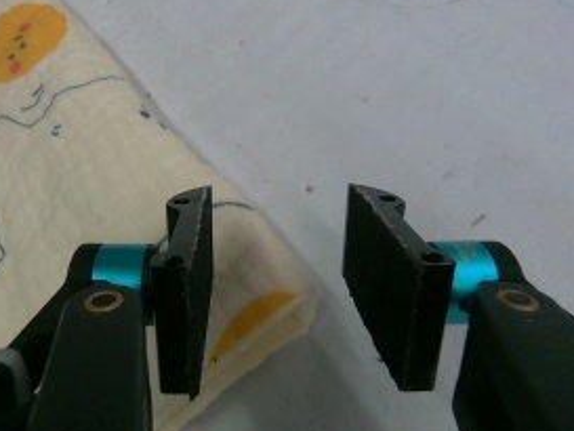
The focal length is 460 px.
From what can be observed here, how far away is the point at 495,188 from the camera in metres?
0.126

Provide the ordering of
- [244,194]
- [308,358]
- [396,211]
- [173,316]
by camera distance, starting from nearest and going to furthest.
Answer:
1. [173,316]
2. [396,211]
3. [308,358]
4. [244,194]

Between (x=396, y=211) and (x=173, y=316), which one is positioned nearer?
(x=173, y=316)

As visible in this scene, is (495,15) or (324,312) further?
(495,15)

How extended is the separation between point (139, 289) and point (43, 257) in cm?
7.6

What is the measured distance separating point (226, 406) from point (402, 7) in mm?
136

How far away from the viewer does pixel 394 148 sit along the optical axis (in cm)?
13.4

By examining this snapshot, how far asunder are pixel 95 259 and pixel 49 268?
65mm

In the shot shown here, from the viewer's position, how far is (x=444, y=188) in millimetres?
128

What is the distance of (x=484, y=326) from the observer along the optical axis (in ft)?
0.220

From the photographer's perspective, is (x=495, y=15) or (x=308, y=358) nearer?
(x=308, y=358)

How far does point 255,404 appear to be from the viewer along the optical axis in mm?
108

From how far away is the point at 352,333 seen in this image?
113mm

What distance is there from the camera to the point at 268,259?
0.332 ft

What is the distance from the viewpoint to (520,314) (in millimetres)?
68

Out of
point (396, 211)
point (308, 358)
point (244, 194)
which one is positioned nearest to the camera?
point (396, 211)

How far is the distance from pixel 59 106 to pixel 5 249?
0.156ft

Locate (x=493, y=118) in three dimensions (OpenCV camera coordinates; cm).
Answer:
(5.7, -2.7, 13.5)

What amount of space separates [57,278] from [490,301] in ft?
0.347

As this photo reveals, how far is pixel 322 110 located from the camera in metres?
0.143

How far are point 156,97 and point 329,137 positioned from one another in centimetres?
6.1

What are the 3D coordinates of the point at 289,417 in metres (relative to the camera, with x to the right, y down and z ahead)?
(0.000, 0.046, 0.106)

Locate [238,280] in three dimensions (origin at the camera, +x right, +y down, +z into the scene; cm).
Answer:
(-1.1, 1.4, 9.7)
